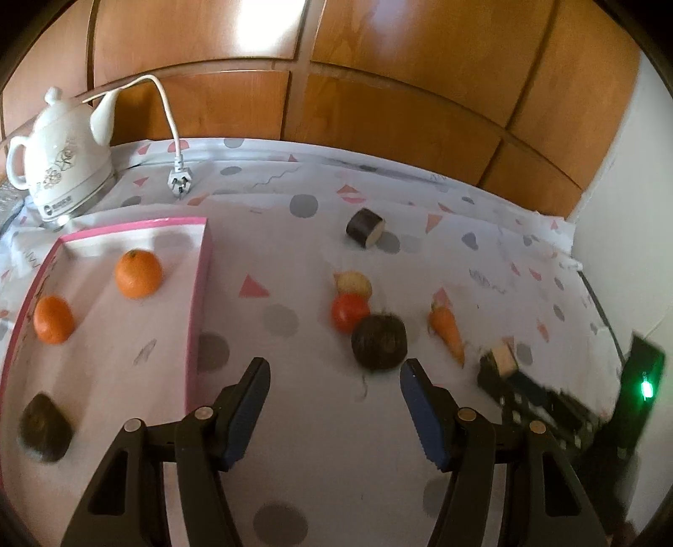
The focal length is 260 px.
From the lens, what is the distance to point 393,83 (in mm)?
289

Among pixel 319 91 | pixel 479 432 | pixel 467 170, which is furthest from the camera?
pixel 467 170

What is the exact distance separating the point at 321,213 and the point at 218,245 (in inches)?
4.53

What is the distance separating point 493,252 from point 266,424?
362mm

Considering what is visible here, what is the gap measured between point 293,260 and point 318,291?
40mm

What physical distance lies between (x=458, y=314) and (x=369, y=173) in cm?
25.2

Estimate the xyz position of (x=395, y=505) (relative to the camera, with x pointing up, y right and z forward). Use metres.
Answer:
(-0.132, 0.038, 0.117)

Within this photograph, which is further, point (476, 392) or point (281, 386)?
point (476, 392)

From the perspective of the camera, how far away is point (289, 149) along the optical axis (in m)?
0.342

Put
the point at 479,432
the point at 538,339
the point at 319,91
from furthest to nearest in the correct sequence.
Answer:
the point at 319,91 > the point at 538,339 > the point at 479,432

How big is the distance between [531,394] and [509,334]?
0.089m

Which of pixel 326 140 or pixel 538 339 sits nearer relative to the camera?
pixel 538 339

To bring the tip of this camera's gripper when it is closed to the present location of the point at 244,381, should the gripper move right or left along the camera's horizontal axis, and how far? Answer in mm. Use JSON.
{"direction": "left", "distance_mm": 34}

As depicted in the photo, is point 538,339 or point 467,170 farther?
point 467,170

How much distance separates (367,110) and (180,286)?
1.176ft

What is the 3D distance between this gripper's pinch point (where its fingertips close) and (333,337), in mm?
58

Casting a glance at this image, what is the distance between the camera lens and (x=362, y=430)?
0.148 meters

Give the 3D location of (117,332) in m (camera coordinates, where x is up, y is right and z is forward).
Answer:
(-0.029, -0.161, 0.141)

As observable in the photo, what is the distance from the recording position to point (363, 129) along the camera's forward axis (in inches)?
13.79

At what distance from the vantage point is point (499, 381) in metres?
0.166

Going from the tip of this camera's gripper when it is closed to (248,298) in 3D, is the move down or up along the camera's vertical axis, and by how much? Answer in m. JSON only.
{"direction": "up", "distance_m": 0.030}

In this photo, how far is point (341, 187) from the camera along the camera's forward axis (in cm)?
33.1

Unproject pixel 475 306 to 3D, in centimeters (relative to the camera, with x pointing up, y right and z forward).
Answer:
(-1.5, 15.2, 25.0)

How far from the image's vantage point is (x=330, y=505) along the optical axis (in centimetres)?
11.3

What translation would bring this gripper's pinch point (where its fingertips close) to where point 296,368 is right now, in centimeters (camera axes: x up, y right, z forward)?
(-1.5, -2.5, 3.6)

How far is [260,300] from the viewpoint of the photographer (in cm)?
19.3

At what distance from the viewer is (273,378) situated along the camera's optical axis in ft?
0.518
